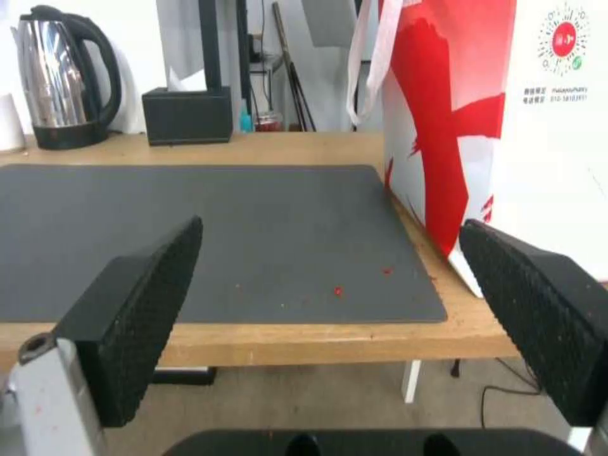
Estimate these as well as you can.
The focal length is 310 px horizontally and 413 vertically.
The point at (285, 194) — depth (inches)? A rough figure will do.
21 in.
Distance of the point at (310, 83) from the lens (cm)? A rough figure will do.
309 cm.
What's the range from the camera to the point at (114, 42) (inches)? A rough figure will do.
31 in.
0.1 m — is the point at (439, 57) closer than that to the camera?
No.
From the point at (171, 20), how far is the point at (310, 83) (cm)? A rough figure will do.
238 cm.
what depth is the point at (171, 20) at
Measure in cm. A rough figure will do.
84 cm.
